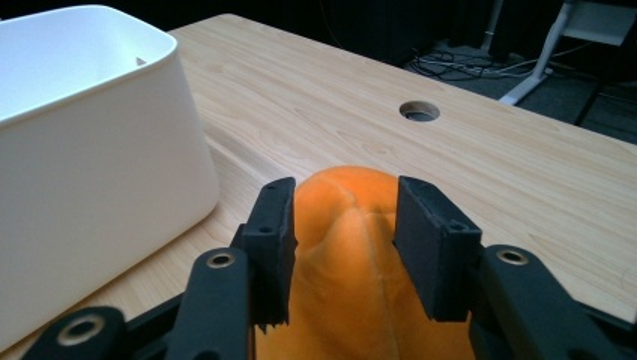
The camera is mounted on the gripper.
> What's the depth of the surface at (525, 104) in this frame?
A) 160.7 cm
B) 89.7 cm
A
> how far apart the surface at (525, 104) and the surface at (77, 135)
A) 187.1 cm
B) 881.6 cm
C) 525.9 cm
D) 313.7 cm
A
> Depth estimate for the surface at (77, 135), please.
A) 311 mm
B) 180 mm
B
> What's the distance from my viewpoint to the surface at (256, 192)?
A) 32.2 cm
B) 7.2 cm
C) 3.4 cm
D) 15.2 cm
A
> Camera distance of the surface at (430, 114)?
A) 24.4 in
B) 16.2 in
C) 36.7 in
B
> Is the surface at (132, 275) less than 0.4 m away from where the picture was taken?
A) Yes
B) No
A
